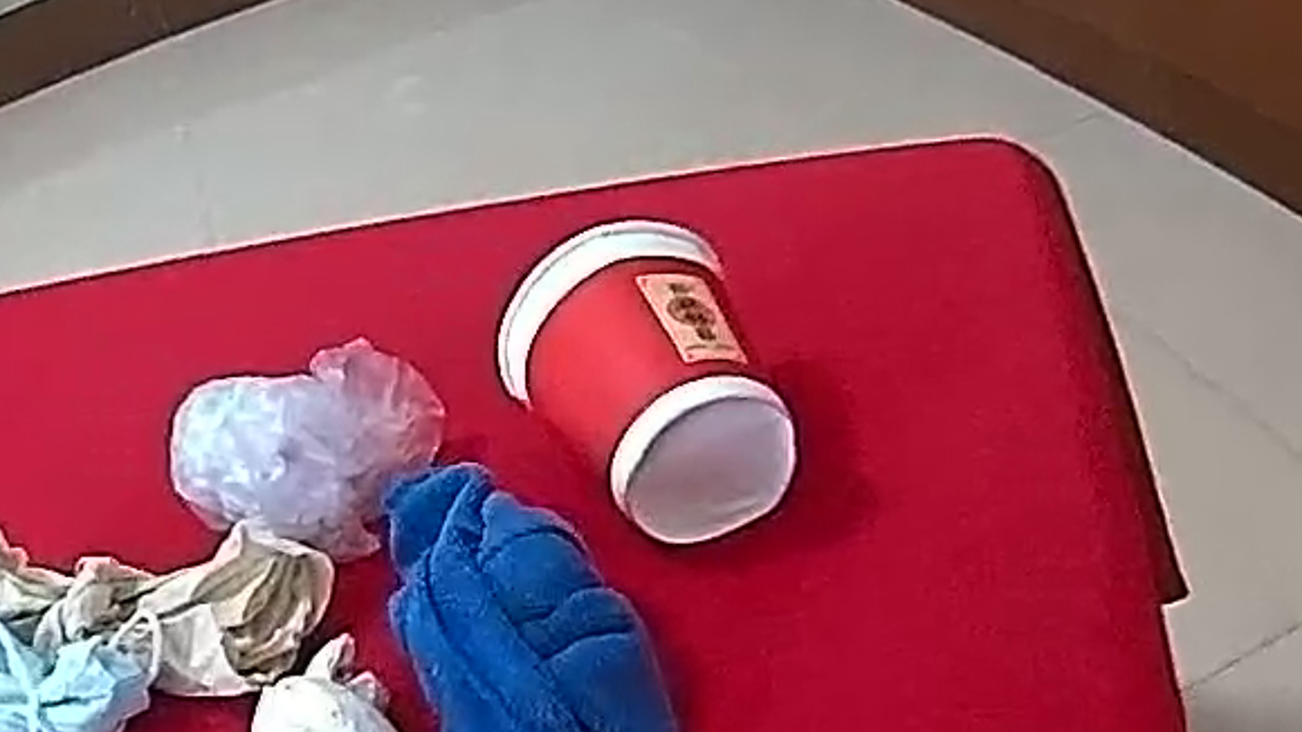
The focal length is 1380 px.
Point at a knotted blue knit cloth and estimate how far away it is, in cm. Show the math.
Position in the image: (535, 661)
Endpoints: (432, 708), (643, 631)
Size in the image = √((643 - 432)² + (708 - 631)²) = 225 px
Actual size ≈ 5.4 cm
Depth = focal length × actual size / size in the image = 1380 × 5.4 / 225 = 33.1 cm
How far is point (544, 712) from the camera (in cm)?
31.5
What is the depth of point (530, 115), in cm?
188.1
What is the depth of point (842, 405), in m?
0.428
